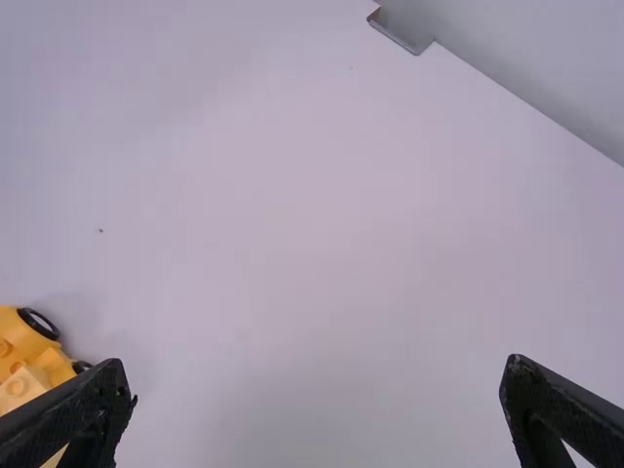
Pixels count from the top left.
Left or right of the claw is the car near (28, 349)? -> Left.
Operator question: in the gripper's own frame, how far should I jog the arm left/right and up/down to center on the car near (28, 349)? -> 16.3 cm left and 7.8 cm down.
